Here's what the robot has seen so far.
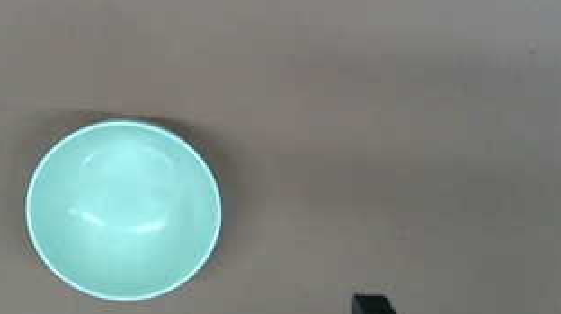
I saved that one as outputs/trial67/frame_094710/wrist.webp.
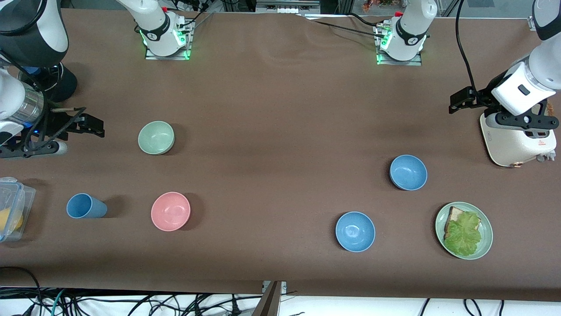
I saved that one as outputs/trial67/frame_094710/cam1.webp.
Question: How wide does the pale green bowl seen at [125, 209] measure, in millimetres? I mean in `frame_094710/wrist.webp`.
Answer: 139 millimeters

